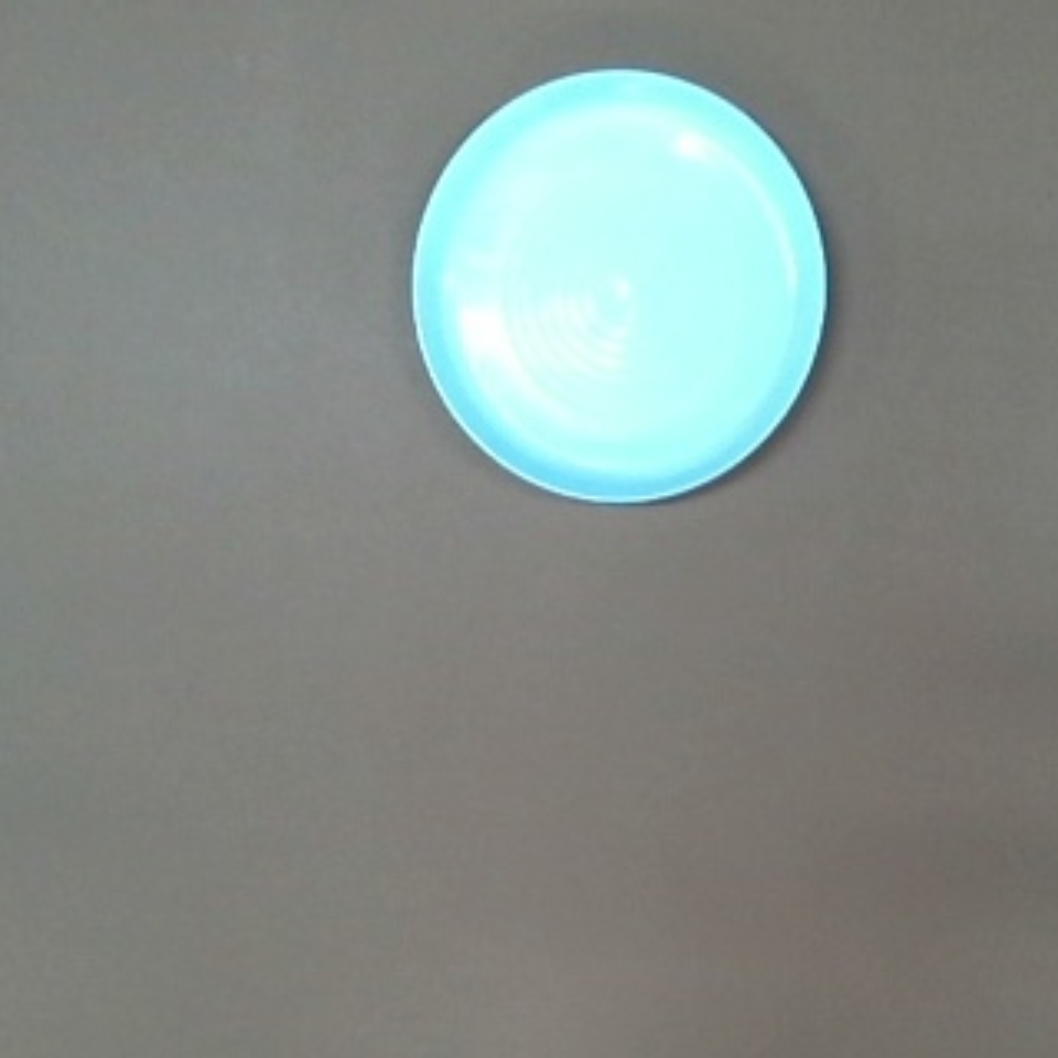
Is a light blue plate in the frame? (Y/N)
Y

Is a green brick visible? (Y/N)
N

